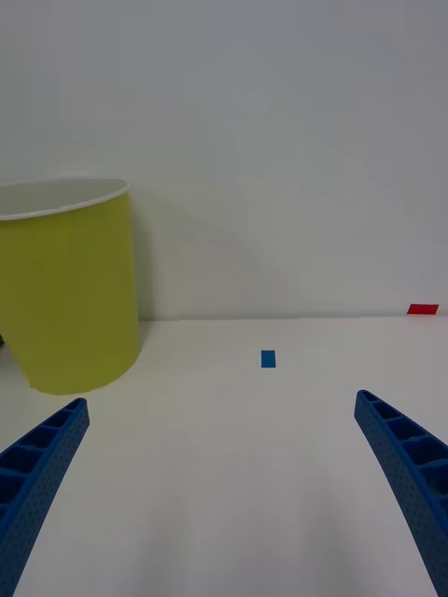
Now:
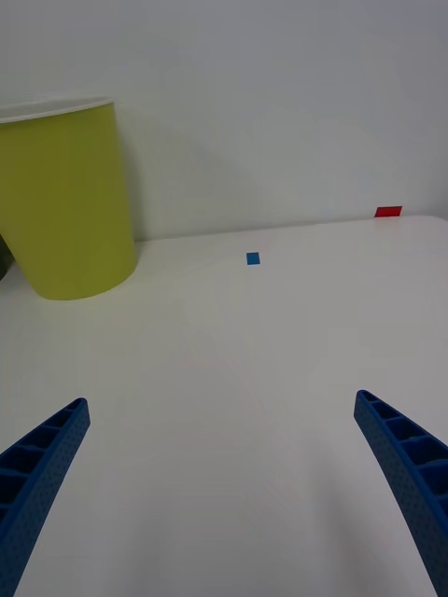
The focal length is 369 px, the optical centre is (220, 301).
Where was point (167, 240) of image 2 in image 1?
[178, 320]
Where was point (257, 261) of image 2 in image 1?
[272, 363]
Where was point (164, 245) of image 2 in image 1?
[174, 328]
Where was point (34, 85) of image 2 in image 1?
[53, 160]
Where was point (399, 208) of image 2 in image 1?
[436, 307]
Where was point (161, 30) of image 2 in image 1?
[188, 115]
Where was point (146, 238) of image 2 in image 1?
[154, 318]
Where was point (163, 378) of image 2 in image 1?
[148, 528]
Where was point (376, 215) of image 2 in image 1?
[409, 312]
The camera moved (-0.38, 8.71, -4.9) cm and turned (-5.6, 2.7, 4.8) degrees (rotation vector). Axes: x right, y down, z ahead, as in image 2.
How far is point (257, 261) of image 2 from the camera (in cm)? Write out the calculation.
Same point in image 1: (272, 363)
Lens distortion: small
Corrected for the turn = (272, 363) rotated by (5.6, -2.7, -4.8) degrees = (257, 322)
Disparity in y = 322 − 261 = 61 px
Pixels from centre = 322 − 301 = 21 px
Depth = (focal length × move down − pixels from centre × move ahead) / disparity = (369 × 8.71 − 21 × (-4.9)) / 61 = (3213.99 − (-102.9)) / 61 = 3316.89 / 61 = 54.4 cm
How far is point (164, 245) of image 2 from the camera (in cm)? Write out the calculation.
Same point in image 1: (174, 328)
Lens distortion: small
Corrected for the turn = (174, 328) rotated by (5.6, -2.7, -4.8) degrees = (157, 296)
Disparity in y = 296 − 245 = 51 px
Pixels from centre = 296 − 301 = -5 px
Depth = (focal length × move down − pixels from centre × move ahead) / disparity = (369 × 8.71 − (-5) × (-4.9)) / 51 = (3213.99 − 24.5) / 51 = 3189.49 / 51 = 62.5 cm
